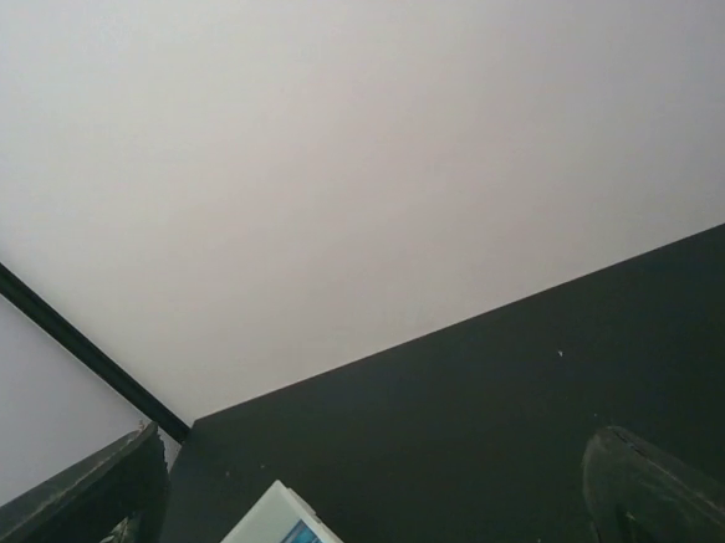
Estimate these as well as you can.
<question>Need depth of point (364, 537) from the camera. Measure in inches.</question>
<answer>Close to 23.3 inches.</answer>
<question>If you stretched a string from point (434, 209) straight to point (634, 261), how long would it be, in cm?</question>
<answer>29.7 centimeters</answer>
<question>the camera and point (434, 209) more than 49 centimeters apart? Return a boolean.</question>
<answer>true</answer>
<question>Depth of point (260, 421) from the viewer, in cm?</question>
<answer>The depth is 91.4 centimeters.</answer>
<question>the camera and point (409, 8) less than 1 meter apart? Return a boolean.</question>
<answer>true</answer>
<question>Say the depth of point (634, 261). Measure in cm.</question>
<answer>Maybe 69.7 centimeters.</answer>
